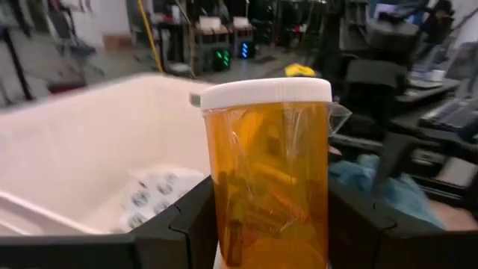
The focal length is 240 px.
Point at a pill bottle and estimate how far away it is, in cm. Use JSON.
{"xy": [270, 179], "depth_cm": 7.7}
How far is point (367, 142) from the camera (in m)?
0.280
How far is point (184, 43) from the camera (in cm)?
380.6
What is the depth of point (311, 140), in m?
0.079
